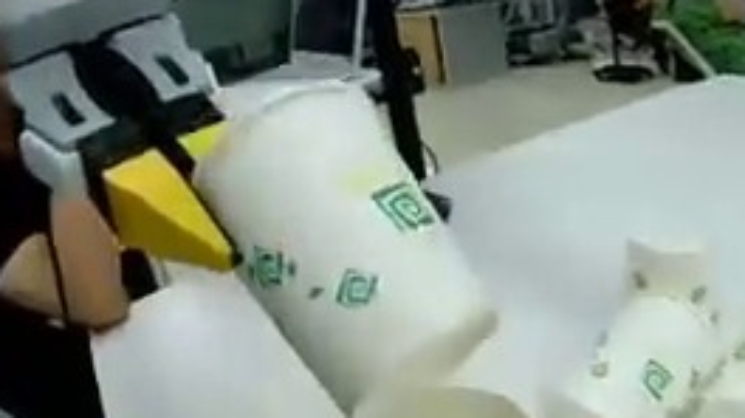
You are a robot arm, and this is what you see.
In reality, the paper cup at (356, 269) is 54 millimetres wide.
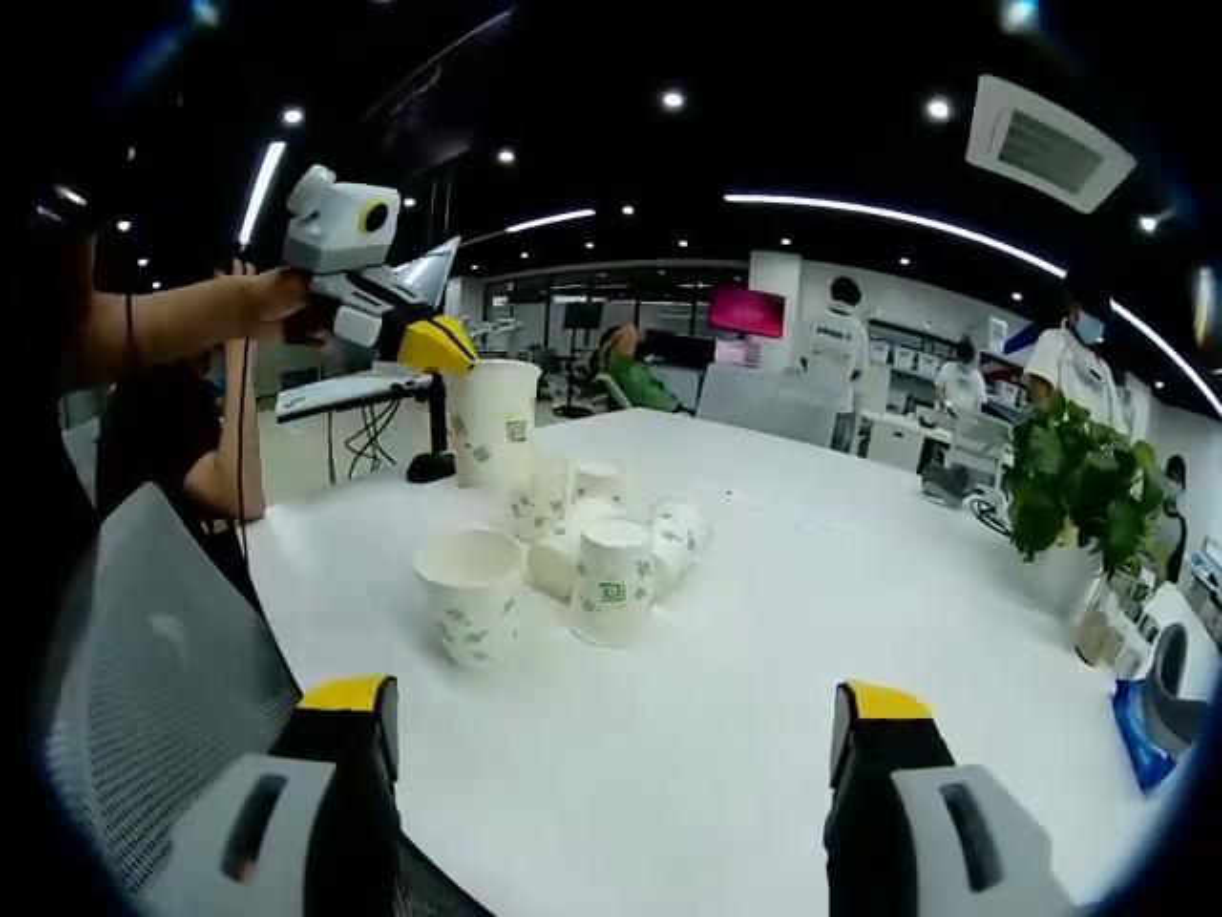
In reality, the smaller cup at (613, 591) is 55 millimetres wide.
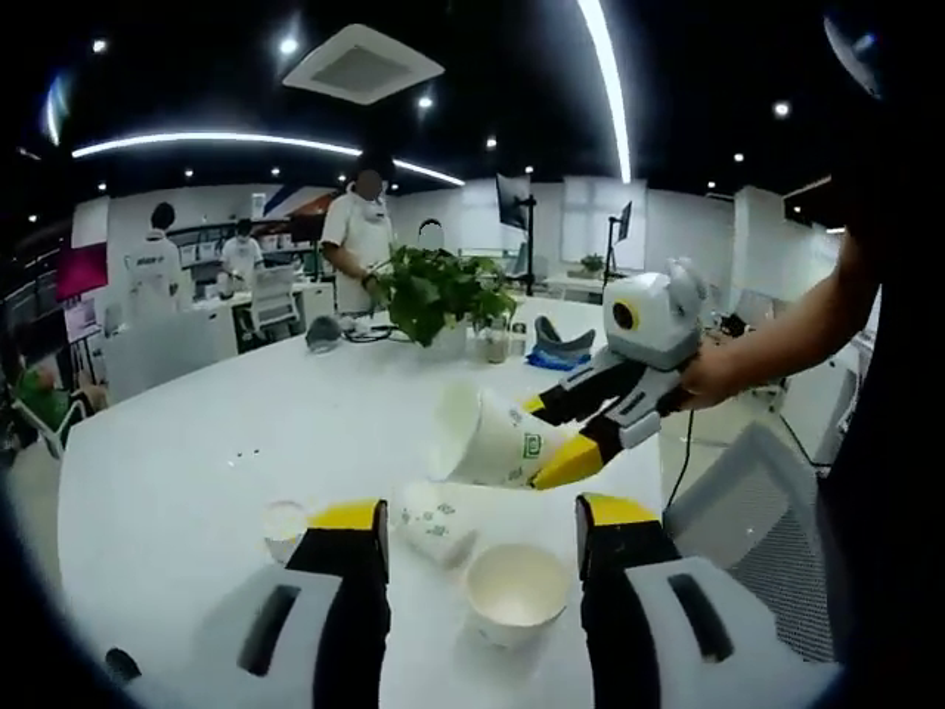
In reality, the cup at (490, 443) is 75 millimetres wide.
